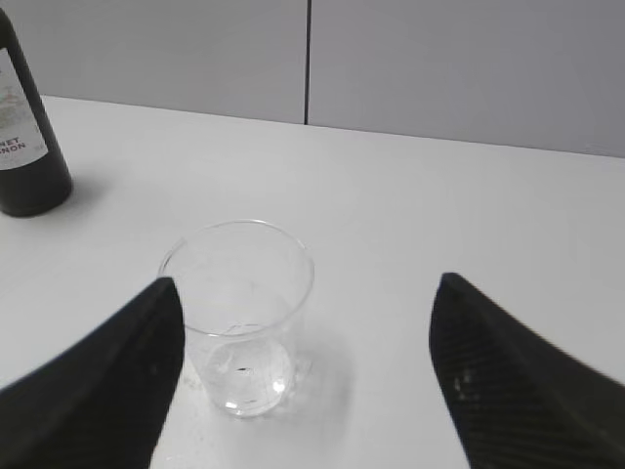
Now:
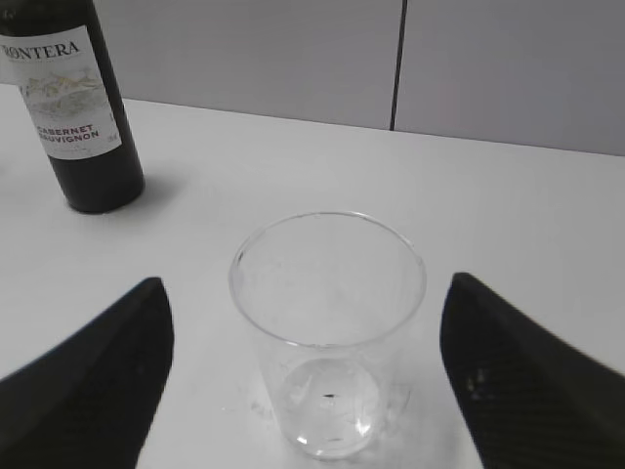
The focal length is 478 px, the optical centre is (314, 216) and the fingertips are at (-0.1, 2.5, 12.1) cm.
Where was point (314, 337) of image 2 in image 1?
[235, 318]
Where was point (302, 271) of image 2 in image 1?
[220, 267]
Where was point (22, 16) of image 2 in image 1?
out of view
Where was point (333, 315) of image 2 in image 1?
[250, 298]
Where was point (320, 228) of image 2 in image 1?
[234, 235]
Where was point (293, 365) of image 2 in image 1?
[214, 350]
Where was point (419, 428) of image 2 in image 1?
[321, 385]
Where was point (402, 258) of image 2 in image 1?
[297, 258]
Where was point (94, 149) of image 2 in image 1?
[22, 159]
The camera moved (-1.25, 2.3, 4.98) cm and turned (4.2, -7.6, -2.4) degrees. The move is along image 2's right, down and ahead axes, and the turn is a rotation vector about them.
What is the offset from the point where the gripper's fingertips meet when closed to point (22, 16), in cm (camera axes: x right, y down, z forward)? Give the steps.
In image 1: out of view, so can't triangulate
Depth by eye ~ 26.9 cm
Right of the camera = (x - centre x) * depth / focal length = (22 - 314) * 26.9 / 478 = -16.4 cm
Down from the camera = (y - centre y) * depth / focal length = (16 - 216) * 26.9 / 478 = -11.3 cm
Offset = (right, down, depth) - fingertips = (-16.4, -11.3, 26.9) - (-0.1, 2.5, 12.1) = (-16.3, -13.8, 14.8) cm
Between the fingers? no
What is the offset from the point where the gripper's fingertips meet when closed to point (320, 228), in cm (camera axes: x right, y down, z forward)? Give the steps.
In image 1: (234, 235)
Lens distortion: small
With the camera's turn undone = (234, 235) rotated by (-4.2, 7.6, 2.4) degrees = (296, 268)
Disparity in y = 268 - 228 = 40 px
Pixels from centre = 268 - 216 = 52 px
Depth = (focal length * move down - pixels from centre * move ahead) / disparity = (478 * 2.3 - 52 * 4.98) / 40 = (1099.4 - 258.96) / 40 = 840.44 / 40 = 21.0 cm
Right of the camera = (x - centre x) * depth / focal length = (320 - 314) * 21.0 / 478 = 0.3 cm
Down from the camera = (y - centre y) * depth / focal length = (228 - 216) * 21.0 / 478 = 0.5 cm
Offset = (right, down, depth) - fingertips = (0.3, 0.5, 21.0) - (-0.1, 2.5, 12.1) = (0.4, -2.0, 8.9) cm
Between the fingers? no
